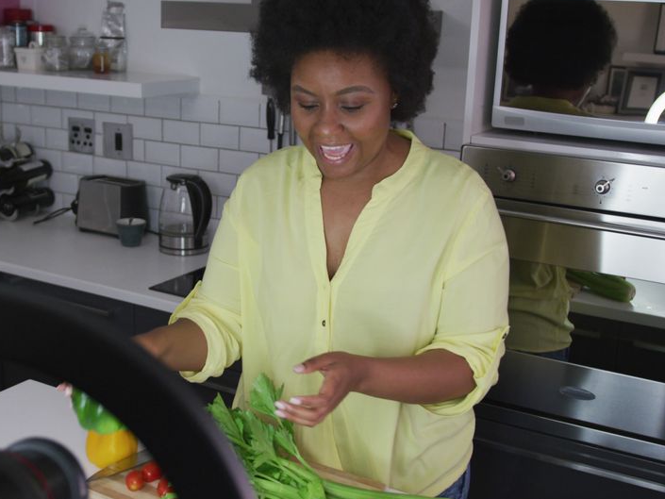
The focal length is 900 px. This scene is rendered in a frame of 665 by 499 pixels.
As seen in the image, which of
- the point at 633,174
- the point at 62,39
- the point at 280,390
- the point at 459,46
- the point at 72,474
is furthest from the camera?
the point at 62,39

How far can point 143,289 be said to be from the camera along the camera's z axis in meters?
2.61

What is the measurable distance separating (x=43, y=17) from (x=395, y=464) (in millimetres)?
2454

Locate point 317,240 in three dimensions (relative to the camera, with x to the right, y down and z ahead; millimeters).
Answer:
(-27, -17, 1611)

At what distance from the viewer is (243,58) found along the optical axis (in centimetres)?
300

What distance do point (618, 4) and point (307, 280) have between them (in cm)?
103

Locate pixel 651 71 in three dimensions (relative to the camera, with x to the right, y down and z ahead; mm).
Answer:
(721, -404, 2067)

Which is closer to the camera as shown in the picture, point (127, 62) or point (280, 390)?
point (280, 390)

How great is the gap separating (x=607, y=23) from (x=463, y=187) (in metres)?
0.78

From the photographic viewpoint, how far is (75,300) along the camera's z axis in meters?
2.73

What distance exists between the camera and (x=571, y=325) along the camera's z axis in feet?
7.56

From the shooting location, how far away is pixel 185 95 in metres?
3.10

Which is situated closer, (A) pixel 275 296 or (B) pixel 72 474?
(B) pixel 72 474

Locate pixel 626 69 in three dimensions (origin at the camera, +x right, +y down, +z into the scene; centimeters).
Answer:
(67, -41, 209)

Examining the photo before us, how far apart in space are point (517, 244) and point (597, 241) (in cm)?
20

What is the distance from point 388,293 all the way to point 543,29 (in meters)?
0.95

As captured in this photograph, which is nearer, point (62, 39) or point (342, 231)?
point (342, 231)

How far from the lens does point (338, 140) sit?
4.84 feet

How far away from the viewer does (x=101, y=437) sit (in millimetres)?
1392

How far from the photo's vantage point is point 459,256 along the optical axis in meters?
1.52

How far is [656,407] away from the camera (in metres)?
2.21

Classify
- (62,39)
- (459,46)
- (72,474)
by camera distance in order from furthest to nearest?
(62,39), (459,46), (72,474)

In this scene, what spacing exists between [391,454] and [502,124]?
3.35 feet
